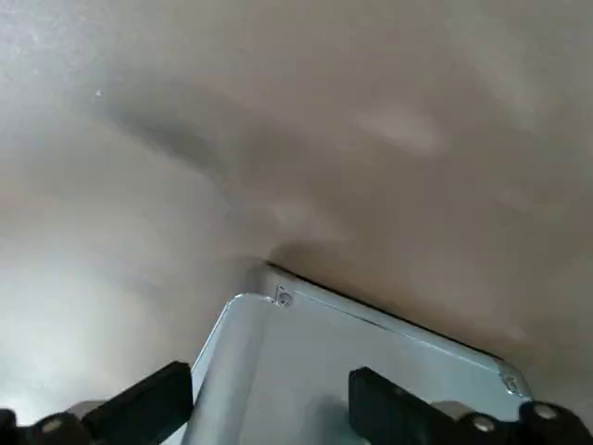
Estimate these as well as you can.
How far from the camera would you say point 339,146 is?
Estimated at 13.2 cm.

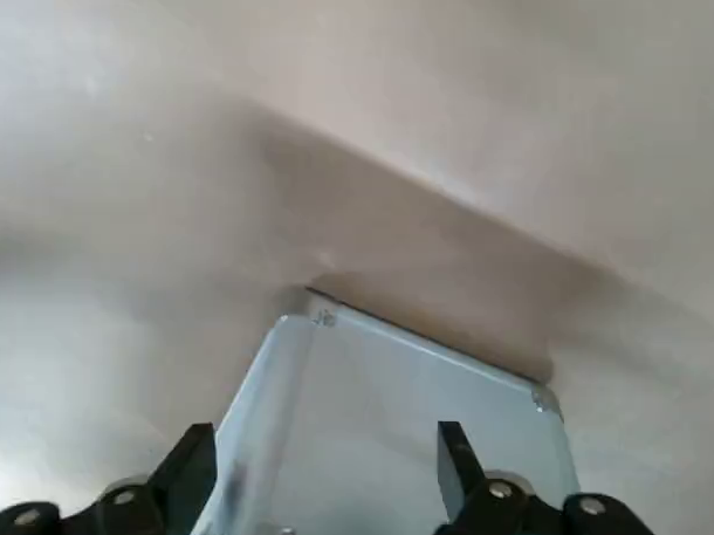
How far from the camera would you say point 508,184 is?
Estimated at 17.7 cm.

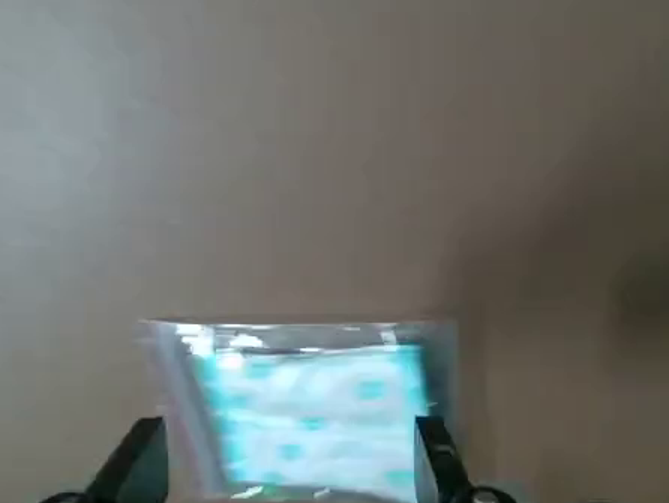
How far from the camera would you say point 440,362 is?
Estimated at 20.7 cm.

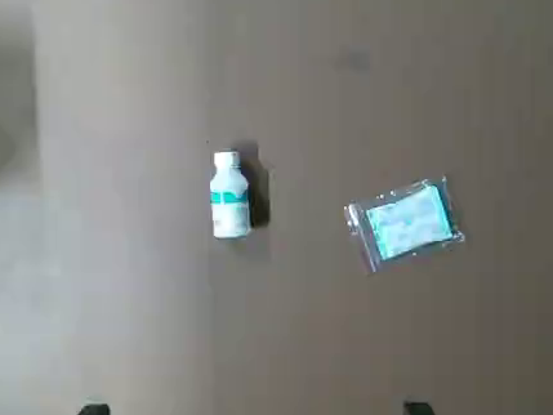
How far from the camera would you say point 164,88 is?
Estimated at 61.6 cm.

